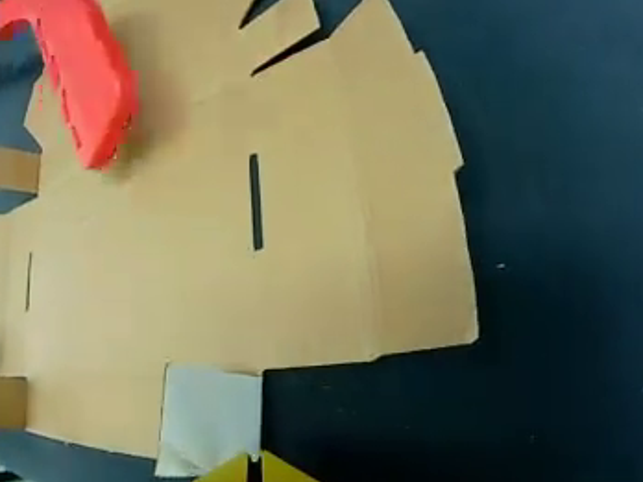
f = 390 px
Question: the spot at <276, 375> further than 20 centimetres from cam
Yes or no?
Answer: No.

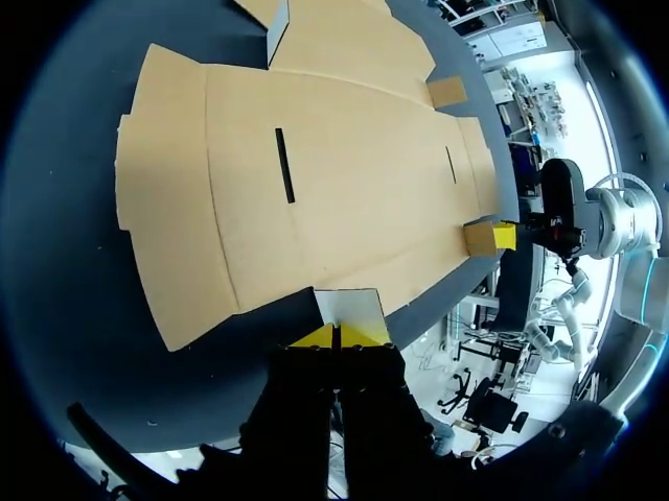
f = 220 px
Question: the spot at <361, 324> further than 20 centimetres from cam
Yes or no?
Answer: No.

